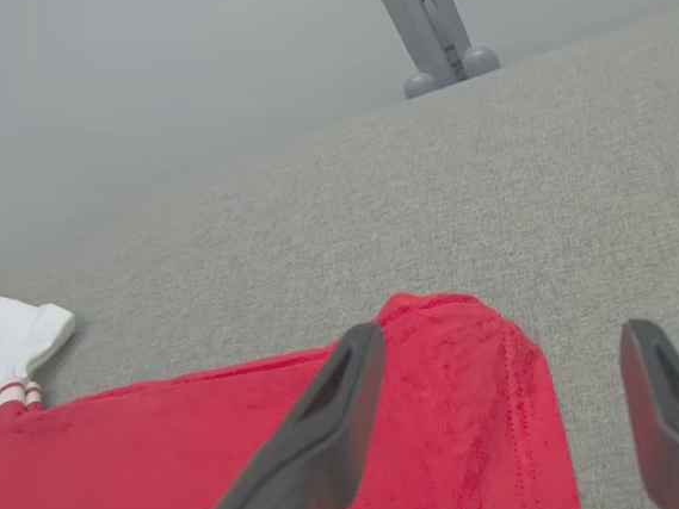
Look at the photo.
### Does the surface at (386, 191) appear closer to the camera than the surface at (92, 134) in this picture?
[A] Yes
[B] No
[A]

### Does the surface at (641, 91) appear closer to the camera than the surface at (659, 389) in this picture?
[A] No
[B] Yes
[A]

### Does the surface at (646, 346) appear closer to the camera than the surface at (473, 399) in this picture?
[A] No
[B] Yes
[B]

